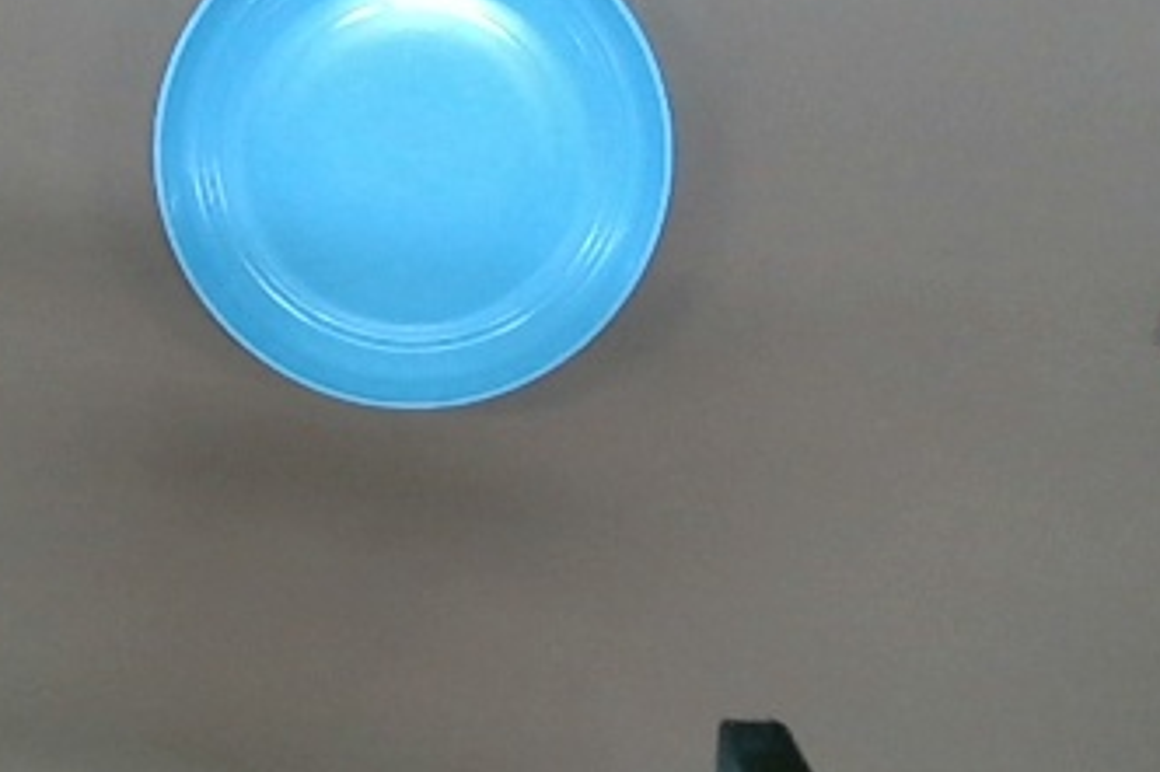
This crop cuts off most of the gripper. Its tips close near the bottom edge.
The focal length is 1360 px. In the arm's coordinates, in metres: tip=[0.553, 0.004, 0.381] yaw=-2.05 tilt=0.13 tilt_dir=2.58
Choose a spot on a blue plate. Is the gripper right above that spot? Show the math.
Blue plate: at (414, 158)
Going straight down, the gripper lands at: (389, 191)
Error right in the image ≈ 0.010 m
Error up in the image ≈ 0.013 m
Image right, in the arm's axes = (cos(yaw), sin(yaw)) = (cos(-2.05), sin(-2.05)) = (-0.461, -0.887)
Image up, in the arm's axes = (-sin(yaw), cos(yaw)) = (0.887, -0.461)
Move = error right × image right + error up × image up = 0.010 × (-0.461, -0.887) + 0.013 × (0.887, -0.461) = (0.007, -0.015) m
Goal = tip + move = (0.553, 0.004) + (0.007, -0.015) = (0.560, -0.011) m
Length of the move = √(0.007² + (-0.015)²) = 0.017 m
Lined up (within 0.02 m)? 0.017 < 0.02, so yes
